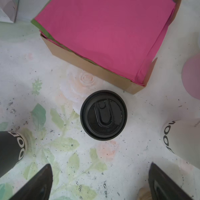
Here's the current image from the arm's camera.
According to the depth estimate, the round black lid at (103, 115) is 21 cm from the camera.
